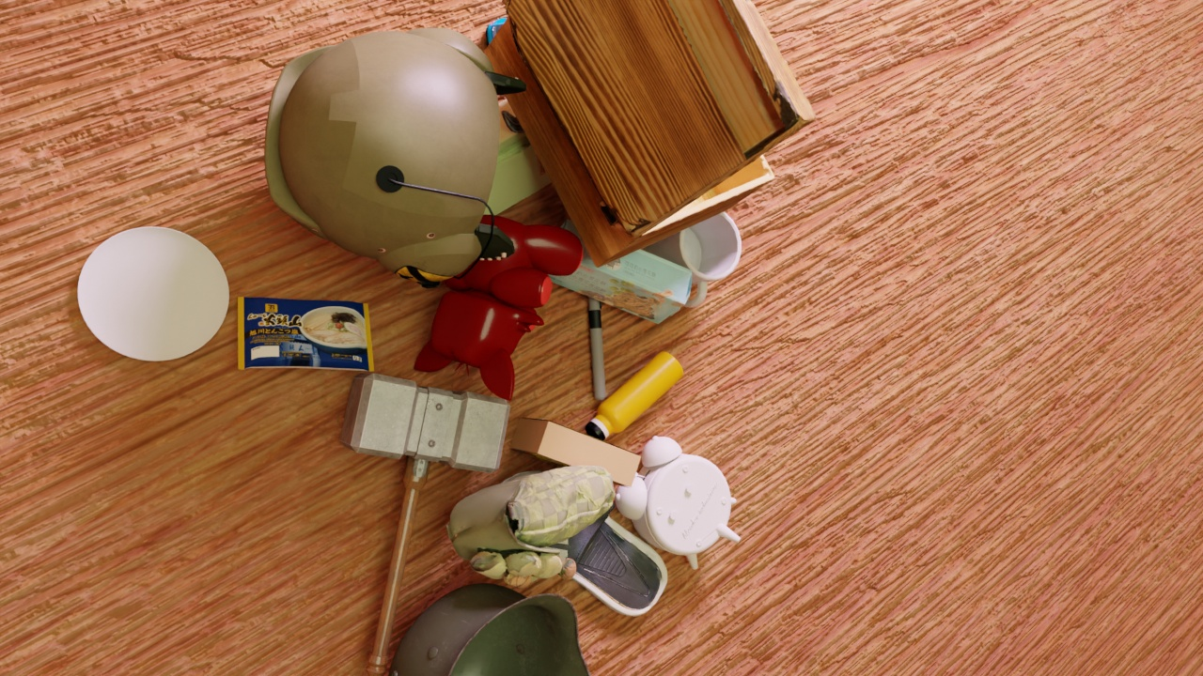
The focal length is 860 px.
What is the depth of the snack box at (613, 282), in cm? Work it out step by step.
Opposite edges: (551, 275), (692, 283)
Physical size ≈ 17.0 cm
Size in pixels = √((692 − 551)² + (283 − 275)²) = 141 px
Depth = focal length × physical size / size in pixels = 860 × 17.0 / 141 = 103.7 cm
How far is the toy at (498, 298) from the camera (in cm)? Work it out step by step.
Opposite edges: (568, 231), (488, 389)
Physical size ≈ 19.6 cm
Size in pixels = √((568 − 488)² + (389 − 231)²) = 177 px
Depth = focal length × physical size / size in pixels = 860 × 19.6 / 177 = 95.2 cm
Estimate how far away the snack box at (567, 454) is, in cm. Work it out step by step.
Opposite edges: (512, 429), (637, 470)
Physical size ≈ 15.6 cm
Size in pixels = √((637 − 512)² + (470 − 429)²) = 132 px
Depth = focal length × physical size / size in pixels = 860 × 15.6 / 132 = 101.6 cm
